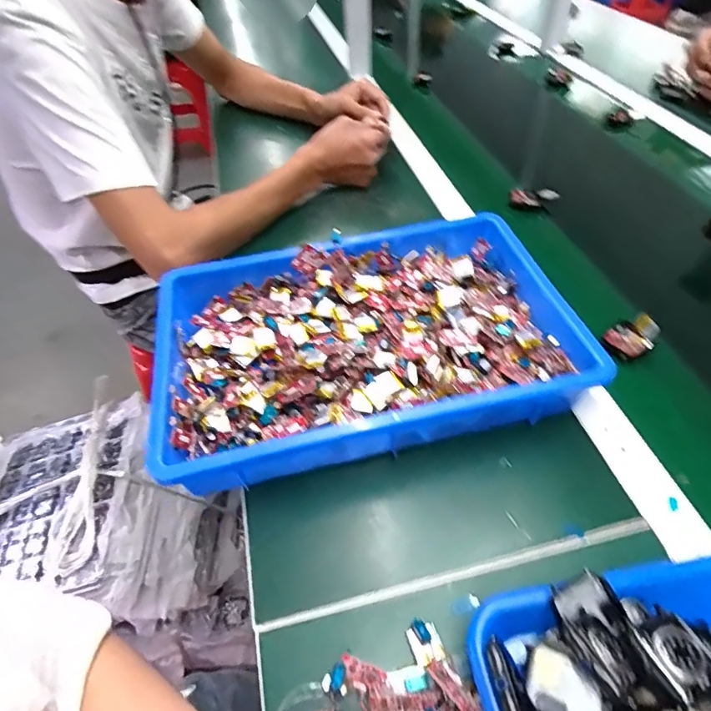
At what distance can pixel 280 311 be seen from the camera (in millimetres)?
505

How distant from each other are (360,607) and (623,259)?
783mm

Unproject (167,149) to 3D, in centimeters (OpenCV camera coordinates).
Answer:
(-37.4, -40.9, 96.4)

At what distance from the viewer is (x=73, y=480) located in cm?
75.6

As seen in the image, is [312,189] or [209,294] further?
[312,189]

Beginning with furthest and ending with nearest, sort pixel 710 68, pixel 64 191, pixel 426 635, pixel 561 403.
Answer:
pixel 710 68, pixel 64 191, pixel 561 403, pixel 426 635

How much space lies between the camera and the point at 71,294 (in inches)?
35.50

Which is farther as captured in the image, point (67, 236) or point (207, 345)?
point (67, 236)

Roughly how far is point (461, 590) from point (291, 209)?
1.854 ft

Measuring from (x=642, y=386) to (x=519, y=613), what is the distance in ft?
0.863

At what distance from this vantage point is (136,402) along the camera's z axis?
2.698 ft

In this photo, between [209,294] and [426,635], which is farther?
[209,294]

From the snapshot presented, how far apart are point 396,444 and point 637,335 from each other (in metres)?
0.271

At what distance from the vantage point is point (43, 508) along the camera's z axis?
0.753 m

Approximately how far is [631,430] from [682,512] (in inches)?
2.71

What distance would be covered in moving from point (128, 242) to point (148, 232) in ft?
0.203

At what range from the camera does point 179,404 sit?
1.335ft

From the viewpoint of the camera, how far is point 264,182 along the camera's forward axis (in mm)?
654

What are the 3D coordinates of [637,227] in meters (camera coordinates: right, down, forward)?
(0.487, -0.222, 0.839)

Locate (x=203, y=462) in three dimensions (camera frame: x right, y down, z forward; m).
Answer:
(-0.111, 0.078, 0.353)

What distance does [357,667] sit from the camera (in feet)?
0.968

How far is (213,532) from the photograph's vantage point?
844 mm

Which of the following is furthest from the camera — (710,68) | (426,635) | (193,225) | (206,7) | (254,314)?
(206,7)
